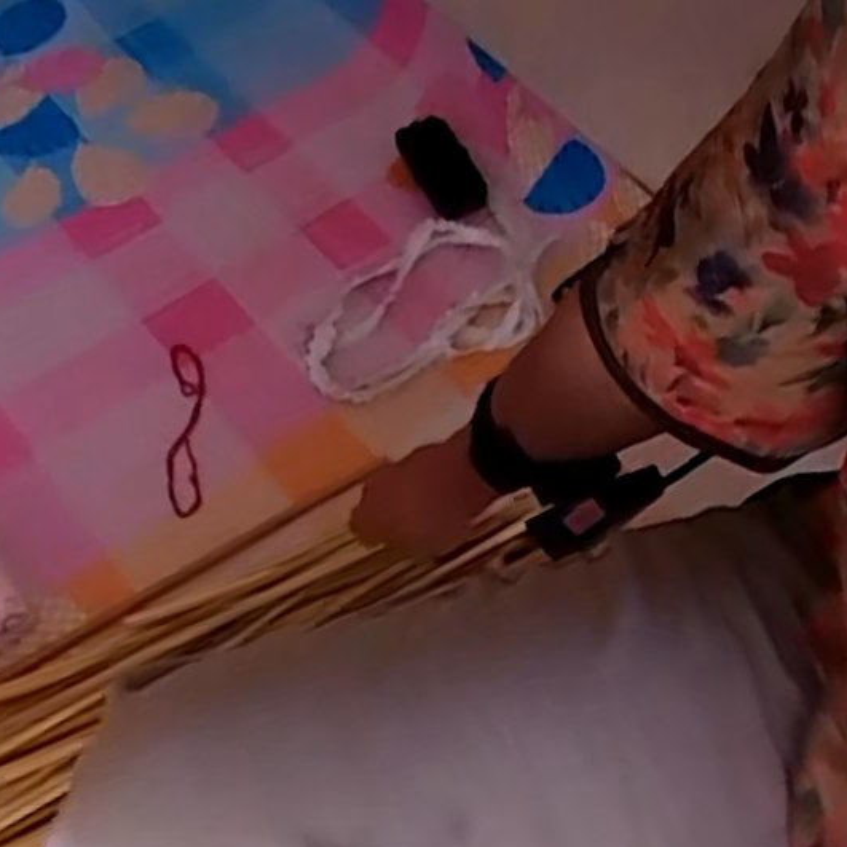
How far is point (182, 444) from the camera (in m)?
0.923
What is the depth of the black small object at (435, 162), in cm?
101.4
